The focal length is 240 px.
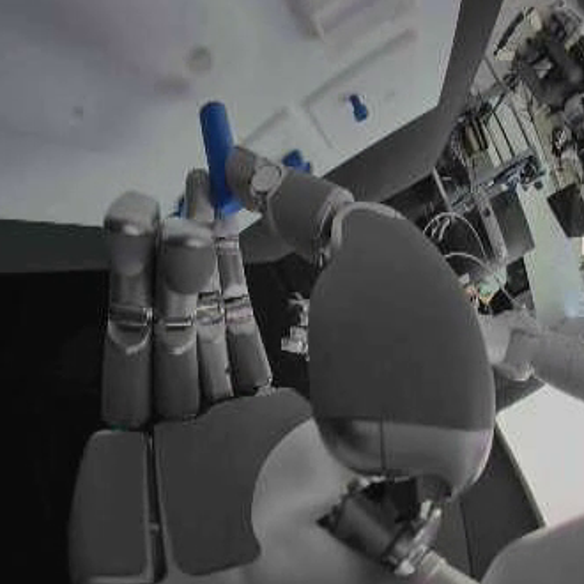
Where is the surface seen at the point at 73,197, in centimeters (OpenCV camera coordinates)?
(-18.9, -6.0, 14.3)

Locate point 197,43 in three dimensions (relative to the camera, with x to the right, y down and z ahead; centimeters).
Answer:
(-5.2, -11.0, 9.5)

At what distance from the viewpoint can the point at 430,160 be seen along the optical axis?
493mm

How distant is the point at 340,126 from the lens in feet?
0.748

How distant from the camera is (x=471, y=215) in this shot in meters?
1.102

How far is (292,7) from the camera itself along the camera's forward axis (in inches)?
3.80

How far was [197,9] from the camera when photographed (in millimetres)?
78

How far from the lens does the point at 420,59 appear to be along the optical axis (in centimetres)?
16.3

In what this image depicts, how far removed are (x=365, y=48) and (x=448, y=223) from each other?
1.265 m

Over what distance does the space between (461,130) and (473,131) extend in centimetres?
7.7

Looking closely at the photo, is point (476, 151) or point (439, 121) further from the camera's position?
point (476, 151)

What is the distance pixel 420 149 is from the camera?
40.1cm

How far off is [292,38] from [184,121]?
0.090m

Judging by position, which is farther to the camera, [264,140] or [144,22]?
[264,140]

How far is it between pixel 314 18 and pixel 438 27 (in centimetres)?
12.5

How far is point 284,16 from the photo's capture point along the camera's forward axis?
10.0 centimetres

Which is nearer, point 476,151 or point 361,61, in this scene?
point 361,61
